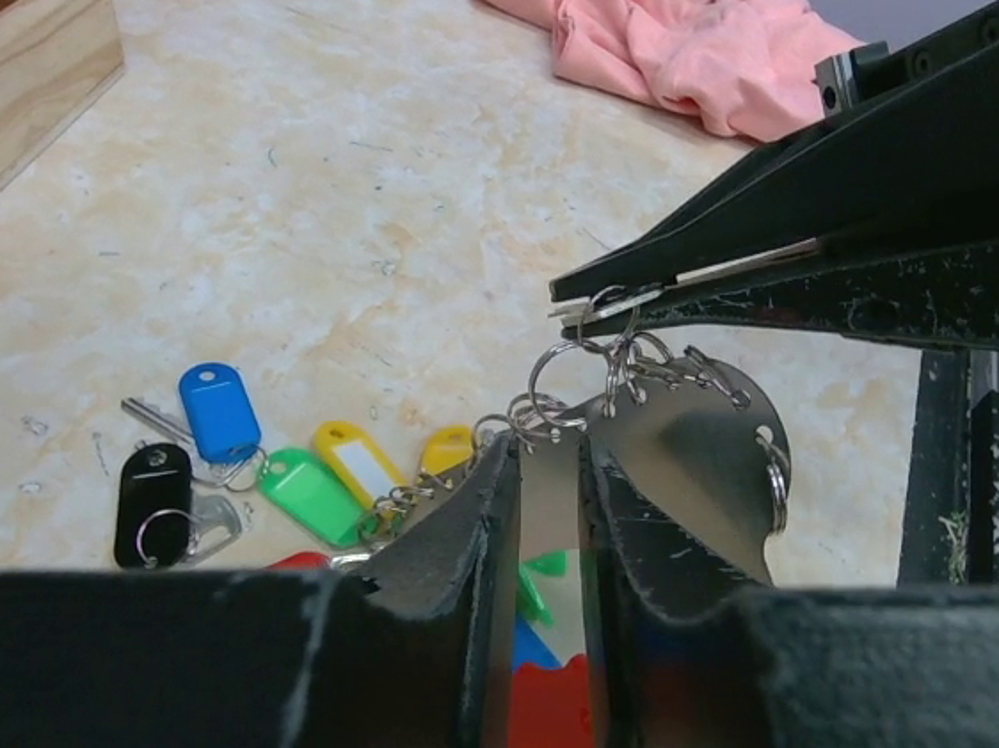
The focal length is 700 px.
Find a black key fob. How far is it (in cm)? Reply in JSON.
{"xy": [155, 487], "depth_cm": 23.2}
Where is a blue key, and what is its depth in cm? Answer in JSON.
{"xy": [219, 409], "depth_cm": 25.7}
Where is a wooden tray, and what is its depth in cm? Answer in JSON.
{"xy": [45, 45], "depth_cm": 31.6}
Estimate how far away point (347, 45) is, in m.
0.465
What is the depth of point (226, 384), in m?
0.266
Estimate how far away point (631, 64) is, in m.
0.519
